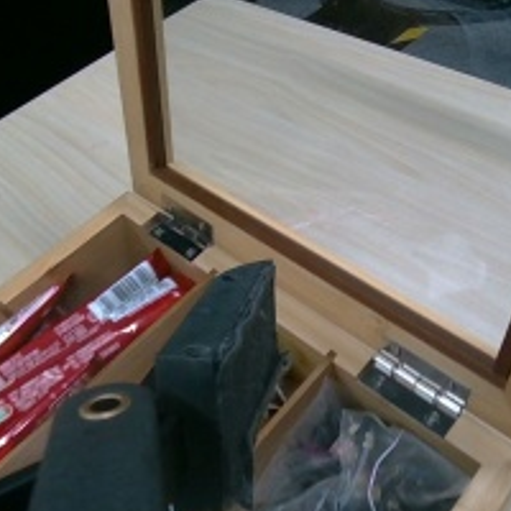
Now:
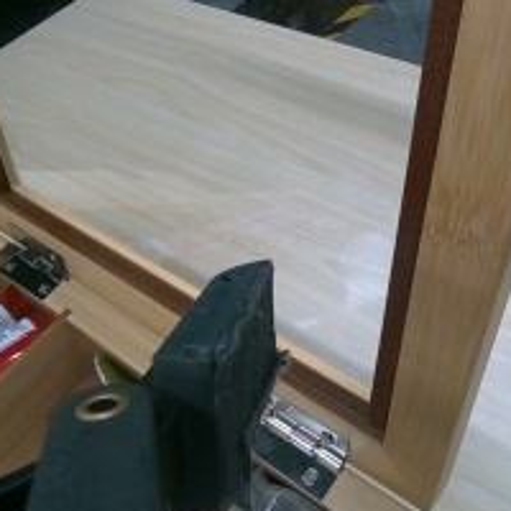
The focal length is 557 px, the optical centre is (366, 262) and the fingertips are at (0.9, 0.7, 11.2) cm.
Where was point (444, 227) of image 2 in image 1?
out of view
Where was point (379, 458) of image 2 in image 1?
[498, 403]
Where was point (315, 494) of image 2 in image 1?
[438, 432]
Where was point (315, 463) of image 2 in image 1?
[436, 409]
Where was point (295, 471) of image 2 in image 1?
[418, 414]
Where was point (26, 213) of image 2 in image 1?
[181, 186]
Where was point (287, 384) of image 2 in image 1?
[419, 339]
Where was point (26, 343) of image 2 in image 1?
[172, 298]
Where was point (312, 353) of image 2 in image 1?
[443, 314]
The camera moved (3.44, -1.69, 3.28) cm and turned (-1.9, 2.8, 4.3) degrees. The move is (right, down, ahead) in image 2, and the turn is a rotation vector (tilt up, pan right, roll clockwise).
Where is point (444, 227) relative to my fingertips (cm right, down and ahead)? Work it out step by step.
Same point in image 1: out of view, so can't triangulate
Estimated depth ≈ 10.8 cm
Right of the camera = (x − centre x) × depth ÷ focal length = (444 − 366) × 10.8 ÷ 557 = 1.5 cm
Down from the camera = (y − centre y) × depth ÷ focal length = (227 − 262) × 10.8 ÷ 557 = -0.7 cm
Offset = (right, down, depth) − fingertips = (1.5, -0.7, 10.8) − (0.9, 0.7, 11.2) = (0.6, -1.4, -0.4) cm
Between the fingers? maybe
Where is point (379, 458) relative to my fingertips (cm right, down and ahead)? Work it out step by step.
Same point in image 1: (498, 403)
Lens distortion: small
With the camera's turn undone = (498, 403) rotated by (1.9, -2.8, -4.3) degrees = (478, 373)
Disparity in x = 478 − 379 = 99 px
Pixels from centre = 478 − 366 = 112 px
Depth = (focal length × move right − pixels from centre × move ahead) ÷ disparity = (557 × 3.44 − 112 × 3.28) ÷ 99 = (1916.08 − 367.36) ÷ 99 = 1548.72 ÷ 99 = 15.6 cm
Right of the camera = (x − centre x) × depth ÷ focal length = (379 − 366) × 15.6 ÷ 557 = 0.4 cm
Down from the camera = (y − centre y) × depth ÷ focal length = (458 − 262) × 15.6 ÷ 557 = 5.5 cm
Offset = (right, down, depth) − fingertips = (0.4, 5.5, 15.6) − (0.9, 0.7, 11.2) = (-0.5, 4.8, 4.4) cm
Between the fingers? no
